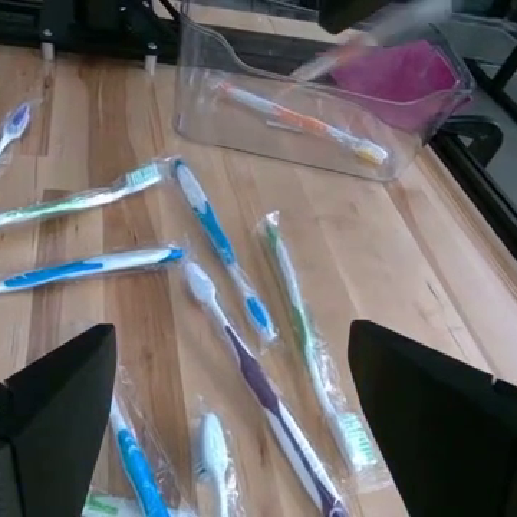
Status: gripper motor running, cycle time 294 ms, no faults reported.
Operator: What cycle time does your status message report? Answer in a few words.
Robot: 294 ms
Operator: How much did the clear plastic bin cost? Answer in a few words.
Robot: I can't tell from the photo.
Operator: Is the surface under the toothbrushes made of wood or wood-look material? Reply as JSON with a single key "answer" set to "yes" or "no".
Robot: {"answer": "yes"}
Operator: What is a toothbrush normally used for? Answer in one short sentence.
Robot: It is used for cleaning teeth.
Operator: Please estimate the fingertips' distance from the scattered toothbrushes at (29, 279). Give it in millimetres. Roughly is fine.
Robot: 218
